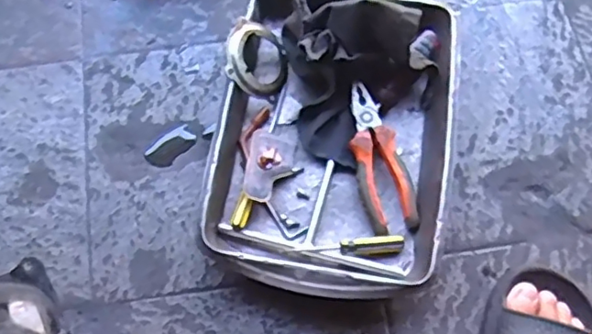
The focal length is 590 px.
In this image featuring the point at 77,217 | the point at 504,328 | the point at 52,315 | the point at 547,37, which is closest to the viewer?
the point at 52,315

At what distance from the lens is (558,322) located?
56.4 cm

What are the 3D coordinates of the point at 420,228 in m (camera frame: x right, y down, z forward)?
(0.129, 0.064, 0.624)

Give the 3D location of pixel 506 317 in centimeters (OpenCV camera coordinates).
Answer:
(20.1, 14.4, 57.5)

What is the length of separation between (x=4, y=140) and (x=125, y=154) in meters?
0.140

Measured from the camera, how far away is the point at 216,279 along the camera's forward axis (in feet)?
2.015

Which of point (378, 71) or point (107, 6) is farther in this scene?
point (107, 6)

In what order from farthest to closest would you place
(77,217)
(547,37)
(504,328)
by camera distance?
(547,37) > (77,217) > (504,328)

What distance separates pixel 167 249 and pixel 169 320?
7.4 centimetres

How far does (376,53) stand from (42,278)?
415mm

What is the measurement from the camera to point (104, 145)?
2.174ft

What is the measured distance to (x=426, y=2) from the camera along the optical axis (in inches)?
27.21

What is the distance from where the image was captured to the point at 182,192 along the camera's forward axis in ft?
2.118

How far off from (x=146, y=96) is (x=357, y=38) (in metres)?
0.252

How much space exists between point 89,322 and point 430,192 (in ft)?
1.231

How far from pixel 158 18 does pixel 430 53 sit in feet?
1.083

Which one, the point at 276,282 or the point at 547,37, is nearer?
the point at 276,282

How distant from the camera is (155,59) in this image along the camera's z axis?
707 mm

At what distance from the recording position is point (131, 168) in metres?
0.654

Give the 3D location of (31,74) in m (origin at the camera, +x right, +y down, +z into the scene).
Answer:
(-0.315, -0.110, 0.696)

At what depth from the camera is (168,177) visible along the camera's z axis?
651 millimetres

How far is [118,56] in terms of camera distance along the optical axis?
70.6 cm

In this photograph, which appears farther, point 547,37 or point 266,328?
point 547,37
